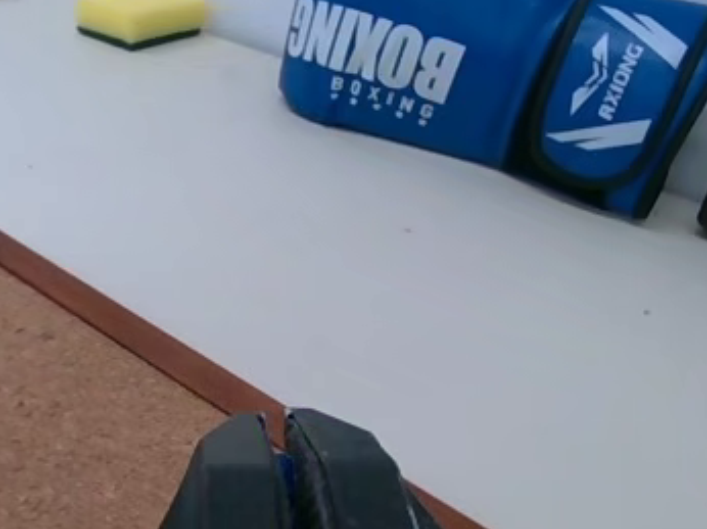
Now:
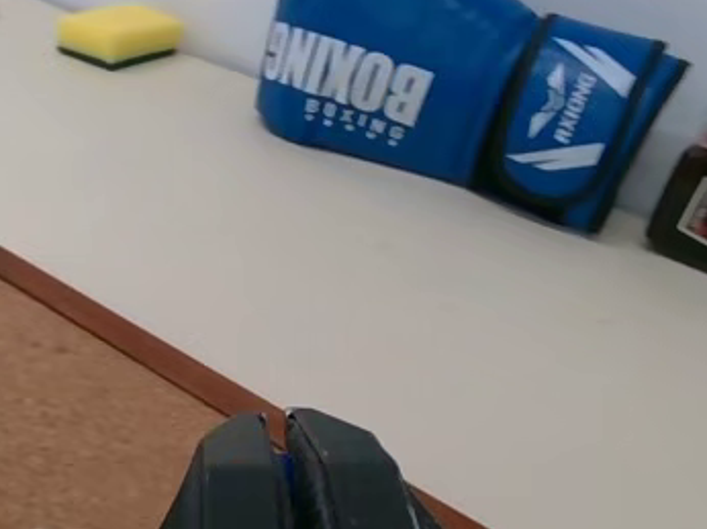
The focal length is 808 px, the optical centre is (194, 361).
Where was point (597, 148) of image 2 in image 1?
[644, 124]
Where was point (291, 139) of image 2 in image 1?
[314, 120]
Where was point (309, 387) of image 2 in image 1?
[320, 384]
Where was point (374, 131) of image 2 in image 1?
[403, 110]
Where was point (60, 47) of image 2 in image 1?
[80, 28]
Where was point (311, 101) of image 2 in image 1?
[336, 78]
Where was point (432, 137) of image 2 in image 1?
[464, 116]
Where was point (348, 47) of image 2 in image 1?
[375, 21]
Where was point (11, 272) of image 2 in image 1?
[2, 254]
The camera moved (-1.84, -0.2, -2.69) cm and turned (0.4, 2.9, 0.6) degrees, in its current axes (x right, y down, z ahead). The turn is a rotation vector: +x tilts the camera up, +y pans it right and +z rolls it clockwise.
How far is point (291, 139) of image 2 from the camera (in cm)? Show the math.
Same point in image 1: (314, 120)
Lens distortion: small
Without the rotation = (314, 120) rotated by (-0.4, -2.9, -0.6) degrees = (270, 127)
Parallax in x = 270 - 291 = -21 px
Pixels from centre = 270 - 194 = 76 px
Depth = (focal length * move right - pixels from centre * move ahead) / parallax = (808 * (-1.84) - 76 * (-2.69)) / (-21) = (-1486.72 - (-204.44)) / (-21) = -1282.28 / (-21) = 61.1 cm
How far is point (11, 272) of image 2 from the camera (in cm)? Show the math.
Same point in image 1: (2, 254)
Lens distortion: small
Without the rotation = (2, 254) rotated by (-0.4, -2.9, -0.6) degrees = (-43, 261)
Parallax in x = -43 - 11 = -54 px
Pixels from centre = -43 - 194 = -237 px
Depth = (focal length * move right - pixels from centre * move ahead) / parallax = (808 * (-1.84) - (-237) * (-2.69)) / (-54) = (-1486.72 - 637.53) / (-54) = -2124.25 / (-54) = 39.3 cm
